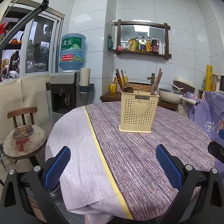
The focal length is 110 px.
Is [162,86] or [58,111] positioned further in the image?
[162,86]

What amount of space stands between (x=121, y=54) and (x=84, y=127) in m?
1.238

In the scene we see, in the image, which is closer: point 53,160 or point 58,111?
point 53,160

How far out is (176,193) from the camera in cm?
14.4

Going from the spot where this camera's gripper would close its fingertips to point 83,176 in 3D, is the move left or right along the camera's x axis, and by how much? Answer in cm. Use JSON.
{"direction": "left", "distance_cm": 6.7}

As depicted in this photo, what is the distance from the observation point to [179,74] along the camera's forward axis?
1.165 meters

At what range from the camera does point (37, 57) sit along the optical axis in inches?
30.55

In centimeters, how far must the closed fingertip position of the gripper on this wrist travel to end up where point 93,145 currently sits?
20.8

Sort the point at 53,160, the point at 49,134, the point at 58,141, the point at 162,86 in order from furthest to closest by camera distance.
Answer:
1. the point at 162,86
2. the point at 49,134
3. the point at 58,141
4. the point at 53,160

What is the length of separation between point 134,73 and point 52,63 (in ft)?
3.382

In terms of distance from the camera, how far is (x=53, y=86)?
3.002 ft

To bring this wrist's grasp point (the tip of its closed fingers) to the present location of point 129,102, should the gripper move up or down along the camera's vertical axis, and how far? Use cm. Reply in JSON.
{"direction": "up", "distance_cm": 7.4}

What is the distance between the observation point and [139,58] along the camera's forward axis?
124.9 centimetres

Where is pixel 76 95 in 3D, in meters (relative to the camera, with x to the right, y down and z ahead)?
(-0.327, -0.152, 0.924)

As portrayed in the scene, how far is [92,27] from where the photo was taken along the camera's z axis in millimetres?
893

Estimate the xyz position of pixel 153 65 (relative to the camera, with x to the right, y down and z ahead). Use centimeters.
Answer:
(54.8, -61.7, 123.0)

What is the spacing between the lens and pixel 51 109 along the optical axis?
1012 mm

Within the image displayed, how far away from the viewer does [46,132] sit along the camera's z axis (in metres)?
0.969

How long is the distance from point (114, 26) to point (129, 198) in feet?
5.553

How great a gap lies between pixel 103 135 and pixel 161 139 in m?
0.222

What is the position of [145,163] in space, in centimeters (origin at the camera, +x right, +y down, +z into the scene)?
(9.1, 13.7, 24.9)

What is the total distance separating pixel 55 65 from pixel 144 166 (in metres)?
1.237

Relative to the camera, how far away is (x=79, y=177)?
197 mm

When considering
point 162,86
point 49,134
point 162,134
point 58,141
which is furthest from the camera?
point 162,86

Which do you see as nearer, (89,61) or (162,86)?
(89,61)

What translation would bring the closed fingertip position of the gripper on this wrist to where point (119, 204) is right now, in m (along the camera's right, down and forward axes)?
(0.013, 0.132, 0.012)

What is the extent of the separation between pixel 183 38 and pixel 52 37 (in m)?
1.668
